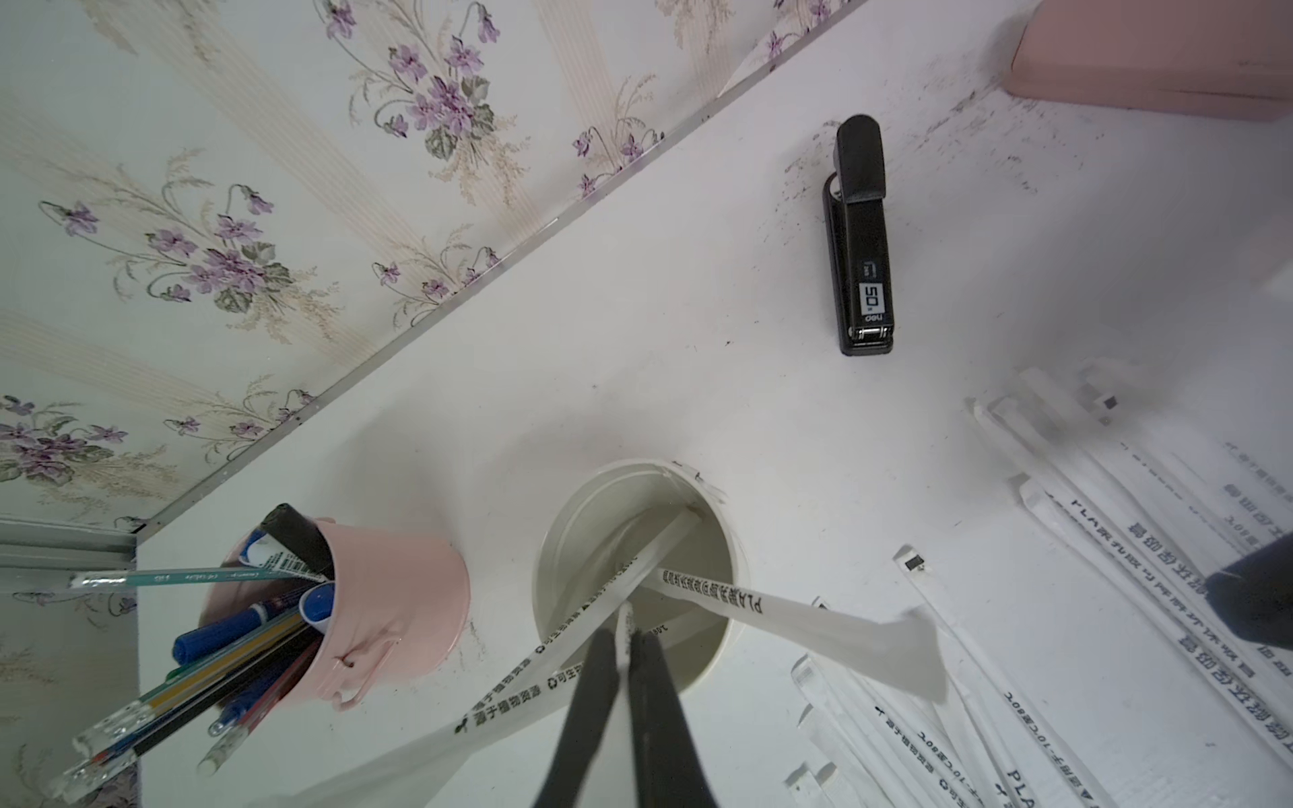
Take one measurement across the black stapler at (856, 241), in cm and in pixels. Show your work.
Actual span ≈ 15.4 cm
Edges: (849, 117), (864, 355)
Apparent span = sqrt((864 - 849)^2 + (355 - 117)^2) = 238 px
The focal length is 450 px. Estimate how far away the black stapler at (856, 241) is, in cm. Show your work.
Distance from the camera = focal length * actual span / apparent span = 450 * 15.4 / 238 = 29.1 cm
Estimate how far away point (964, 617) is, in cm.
25.0
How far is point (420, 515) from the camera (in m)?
0.369
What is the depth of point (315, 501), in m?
0.403
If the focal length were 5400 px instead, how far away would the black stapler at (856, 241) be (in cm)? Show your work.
Distance from the camera = focal length * actual span / apparent span = 5400 * 15.4 / 238 = 349.4 cm
